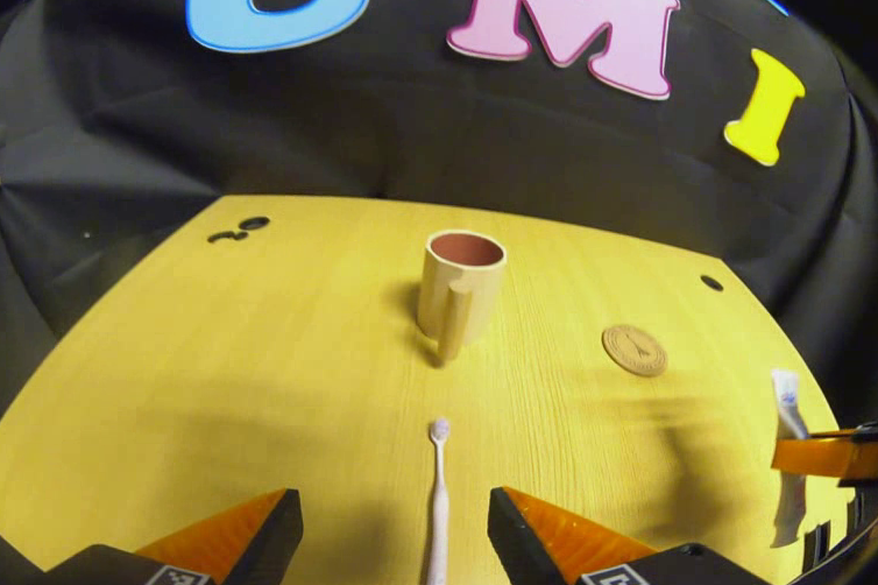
The estimated width of the cup is 7.3 centimeters.
The range from the camera to the toothbrush @ (440, 423) is 29.1 centimeters.
The distance between the lens and the round cork coaster is 37.3 centimeters.
The depth of the cup is 37.6 centimeters.
